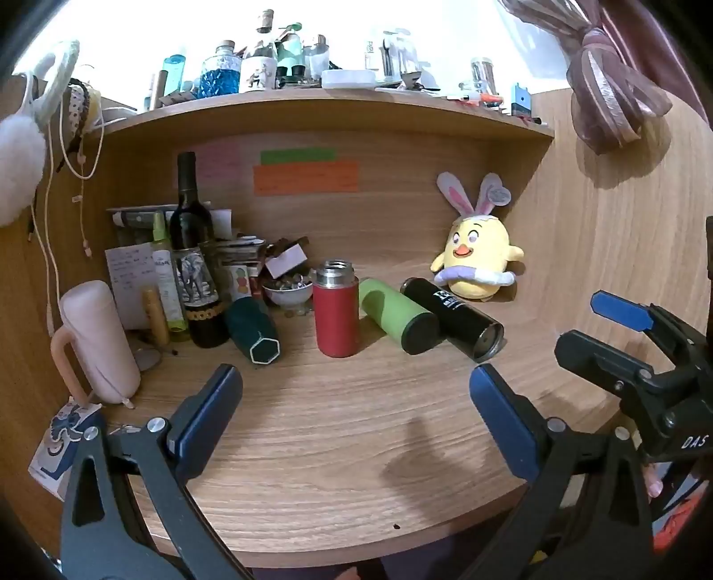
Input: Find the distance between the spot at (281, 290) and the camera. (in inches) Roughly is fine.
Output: 19 in
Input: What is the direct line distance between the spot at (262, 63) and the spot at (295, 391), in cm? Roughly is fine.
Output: 43 cm
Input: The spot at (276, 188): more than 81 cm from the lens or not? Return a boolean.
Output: false
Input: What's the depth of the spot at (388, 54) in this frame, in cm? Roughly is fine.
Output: 39 cm
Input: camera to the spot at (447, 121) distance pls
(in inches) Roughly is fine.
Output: 15 in
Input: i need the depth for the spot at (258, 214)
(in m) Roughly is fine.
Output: 0.51 m
